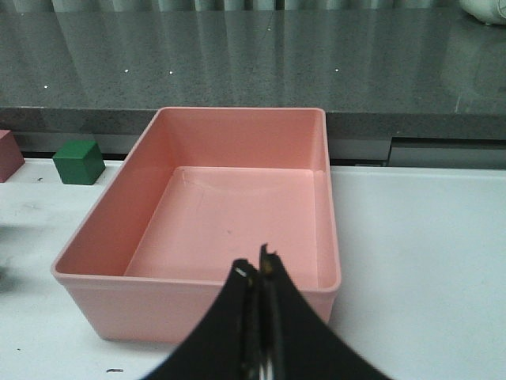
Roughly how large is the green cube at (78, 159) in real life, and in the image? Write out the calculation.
True size ≈ 6.5 cm
Edge pixels: (78, 141), (78, 184)
Apparent size = 184 − 141 = 43 px
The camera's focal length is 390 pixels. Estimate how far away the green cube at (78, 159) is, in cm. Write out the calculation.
Depth = focal length × true size / apparent size = 390 × 6.5 / 43 = 59.0 cm
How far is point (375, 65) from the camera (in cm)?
69.8
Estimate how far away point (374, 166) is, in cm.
62.1
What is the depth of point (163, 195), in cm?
56.0
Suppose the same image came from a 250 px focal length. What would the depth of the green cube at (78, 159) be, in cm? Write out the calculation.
Depth = focal length × true size / apparent size = 250 × 6.5 / 43 = 37.8 cm
